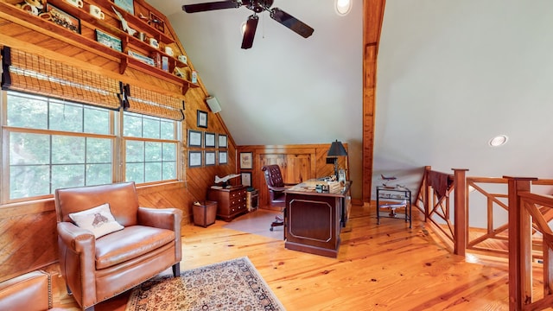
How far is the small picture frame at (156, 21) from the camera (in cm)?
323.2
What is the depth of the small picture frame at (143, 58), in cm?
300.4
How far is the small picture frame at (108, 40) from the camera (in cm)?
263.7
